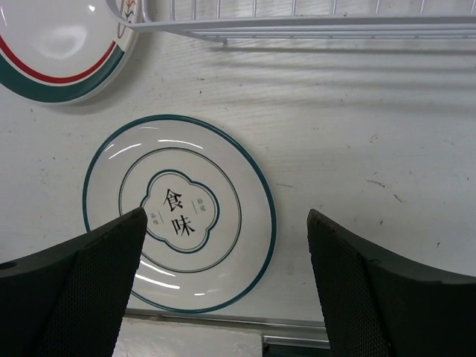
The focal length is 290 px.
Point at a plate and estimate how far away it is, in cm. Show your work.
Position in the image: (202, 191)
Endpoints: (123, 127), (242, 296)
Size in the image = √((242 − 123)² + (296 − 127)²) = 207 px
Physical size ≈ 19.9 cm
Depth = focal length × physical size ÷ size in the image = 290 × 19.9 ÷ 207 = 27.9 cm
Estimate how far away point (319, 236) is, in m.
0.13
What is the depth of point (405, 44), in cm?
22.6
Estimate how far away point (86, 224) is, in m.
0.31
